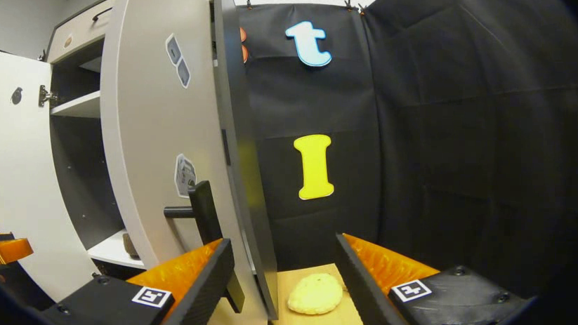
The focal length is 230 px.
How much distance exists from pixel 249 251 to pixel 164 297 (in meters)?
0.34

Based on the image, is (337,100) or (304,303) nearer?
(304,303)

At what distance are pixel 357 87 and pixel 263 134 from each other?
51.9 centimetres

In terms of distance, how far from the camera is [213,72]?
1.061 feet

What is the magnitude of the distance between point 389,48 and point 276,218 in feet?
3.40

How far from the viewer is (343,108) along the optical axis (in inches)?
39.10

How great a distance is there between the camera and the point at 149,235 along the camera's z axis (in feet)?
0.37

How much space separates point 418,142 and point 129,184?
3.144 ft

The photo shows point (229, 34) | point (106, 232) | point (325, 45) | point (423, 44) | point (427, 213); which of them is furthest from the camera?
point (325, 45)

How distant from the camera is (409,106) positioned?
33.00 inches

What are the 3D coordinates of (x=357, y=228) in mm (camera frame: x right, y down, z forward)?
(347, 386, 1076)

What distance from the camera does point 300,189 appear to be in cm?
99.2

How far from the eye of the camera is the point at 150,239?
0.370 ft

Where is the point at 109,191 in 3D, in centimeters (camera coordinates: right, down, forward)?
(-58.9, 13.1, 57.6)

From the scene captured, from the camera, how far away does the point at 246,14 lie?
0.87 meters

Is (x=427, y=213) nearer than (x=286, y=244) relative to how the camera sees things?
Yes

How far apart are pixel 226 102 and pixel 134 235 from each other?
10.81 inches

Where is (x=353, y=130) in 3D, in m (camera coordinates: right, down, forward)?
(0.303, -0.162, 1.013)

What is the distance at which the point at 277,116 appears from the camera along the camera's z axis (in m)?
0.94

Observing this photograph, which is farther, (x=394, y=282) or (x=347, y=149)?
(x=347, y=149)

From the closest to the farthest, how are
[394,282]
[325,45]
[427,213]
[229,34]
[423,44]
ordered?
[394,282], [229,34], [423,44], [427,213], [325,45]

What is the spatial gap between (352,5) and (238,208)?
1336 mm

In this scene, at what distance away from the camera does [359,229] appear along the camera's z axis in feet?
3.55
